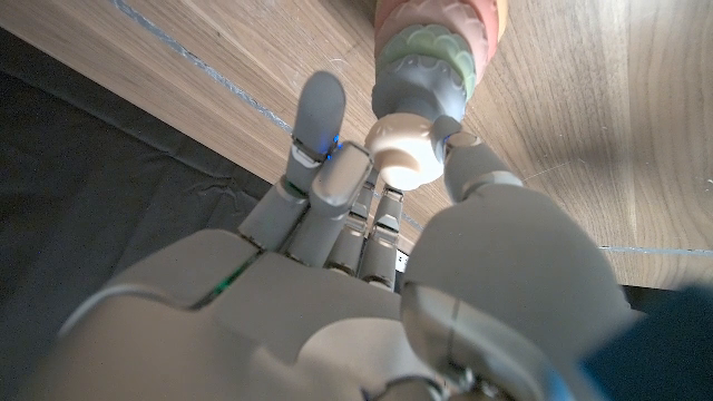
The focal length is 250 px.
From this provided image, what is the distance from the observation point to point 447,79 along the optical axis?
13.4 cm

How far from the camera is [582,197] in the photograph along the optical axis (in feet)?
1.053

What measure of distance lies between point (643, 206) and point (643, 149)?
114mm

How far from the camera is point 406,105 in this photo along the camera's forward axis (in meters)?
0.140

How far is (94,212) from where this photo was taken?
0.409 meters

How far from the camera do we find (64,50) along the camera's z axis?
0.364 metres

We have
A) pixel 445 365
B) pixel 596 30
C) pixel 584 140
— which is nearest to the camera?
pixel 445 365

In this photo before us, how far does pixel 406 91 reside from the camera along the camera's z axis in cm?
14.1

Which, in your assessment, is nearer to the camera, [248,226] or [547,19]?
[248,226]

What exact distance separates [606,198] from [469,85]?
0.295 meters

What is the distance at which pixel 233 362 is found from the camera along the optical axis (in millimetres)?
49

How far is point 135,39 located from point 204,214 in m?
0.301

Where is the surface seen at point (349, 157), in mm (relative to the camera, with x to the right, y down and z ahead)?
(-4, -17, 89)

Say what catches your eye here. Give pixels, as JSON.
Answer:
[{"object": "grey-blue ring", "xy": [423, 89]}, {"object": "small cream ring", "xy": [403, 150]}]

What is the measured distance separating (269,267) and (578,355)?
6.8 centimetres

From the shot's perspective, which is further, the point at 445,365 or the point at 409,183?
the point at 409,183

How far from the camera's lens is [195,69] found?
31.8 cm

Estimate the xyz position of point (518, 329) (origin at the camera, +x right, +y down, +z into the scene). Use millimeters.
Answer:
(28, 20, 45)
